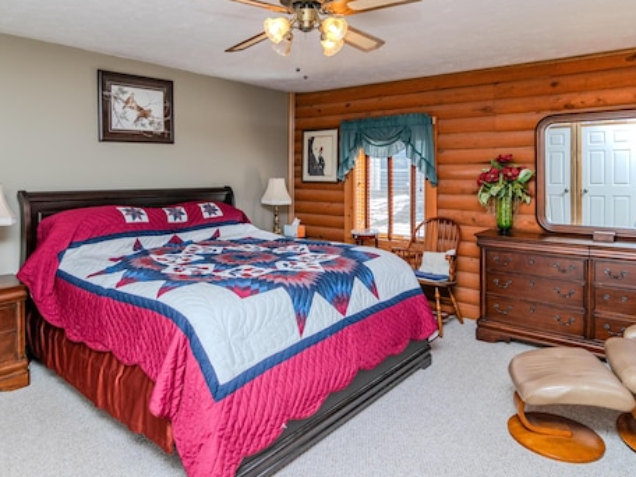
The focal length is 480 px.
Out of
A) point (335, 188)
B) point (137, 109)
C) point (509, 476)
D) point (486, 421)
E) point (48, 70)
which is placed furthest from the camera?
point (335, 188)

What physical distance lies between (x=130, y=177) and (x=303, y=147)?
2366 millimetres

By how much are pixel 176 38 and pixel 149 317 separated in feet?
7.41

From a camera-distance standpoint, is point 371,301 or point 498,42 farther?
point 498,42

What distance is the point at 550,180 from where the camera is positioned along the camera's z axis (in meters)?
4.36

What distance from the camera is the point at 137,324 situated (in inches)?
93.2

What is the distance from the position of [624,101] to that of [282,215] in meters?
3.67

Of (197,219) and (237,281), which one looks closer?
(237,281)

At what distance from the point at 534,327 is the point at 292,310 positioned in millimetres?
2460

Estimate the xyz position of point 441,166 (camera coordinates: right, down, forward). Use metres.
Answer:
(1.25, -0.74, 4.93)

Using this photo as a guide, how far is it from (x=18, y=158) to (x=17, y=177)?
0.15 meters

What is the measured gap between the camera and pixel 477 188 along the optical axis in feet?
15.5

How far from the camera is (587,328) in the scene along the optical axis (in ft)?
12.4

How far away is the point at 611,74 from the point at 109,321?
4.23m

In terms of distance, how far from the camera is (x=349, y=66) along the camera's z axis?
4.45m

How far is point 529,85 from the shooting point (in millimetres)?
4373

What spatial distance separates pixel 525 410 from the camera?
2995 millimetres

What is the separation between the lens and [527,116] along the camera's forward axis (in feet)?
14.5

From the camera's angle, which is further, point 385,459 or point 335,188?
point 335,188

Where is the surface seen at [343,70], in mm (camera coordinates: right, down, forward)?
(246, -1643, 4629)

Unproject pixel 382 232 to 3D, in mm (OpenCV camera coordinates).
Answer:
(723, -76, 5452)

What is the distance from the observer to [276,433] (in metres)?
2.25

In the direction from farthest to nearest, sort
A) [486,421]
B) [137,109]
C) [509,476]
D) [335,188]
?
[335,188], [137,109], [486,421], [509,476]
